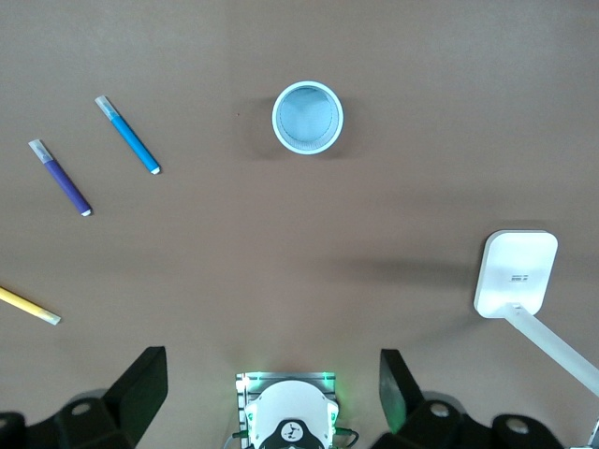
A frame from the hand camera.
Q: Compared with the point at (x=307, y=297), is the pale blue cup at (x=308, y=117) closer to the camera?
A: yes
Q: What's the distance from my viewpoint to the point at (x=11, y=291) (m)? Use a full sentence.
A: Measured from the camera, the point at (x=11, y=291) is 0.640 meters away.
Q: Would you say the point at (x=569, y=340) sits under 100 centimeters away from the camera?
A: yes
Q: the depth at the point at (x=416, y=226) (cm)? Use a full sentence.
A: The z-distance from the camera to the point at (x=416, y=226) is 61.5 centimeters.
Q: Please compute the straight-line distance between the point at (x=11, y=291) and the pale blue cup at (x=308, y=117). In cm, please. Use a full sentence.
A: The Euclidean distance from the point at (x=11, y=291) to the pale blue cup at (x=308, y=117) measures 60.5 centimeters.
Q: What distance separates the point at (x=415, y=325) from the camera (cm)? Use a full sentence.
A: From the lens, the point at (x=415, y=325) is about 68.2 centimeters away.
